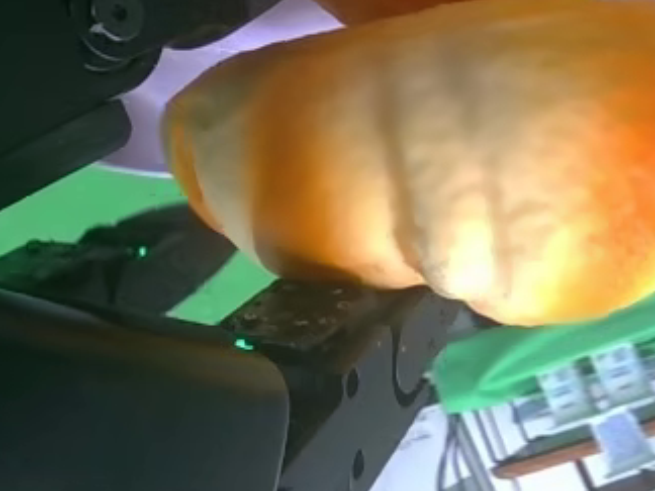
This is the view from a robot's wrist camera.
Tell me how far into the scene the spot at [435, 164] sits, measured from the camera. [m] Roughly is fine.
0.10
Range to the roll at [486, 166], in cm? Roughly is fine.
10
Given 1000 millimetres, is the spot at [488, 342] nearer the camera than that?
yep
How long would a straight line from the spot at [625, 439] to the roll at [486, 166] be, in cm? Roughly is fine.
83
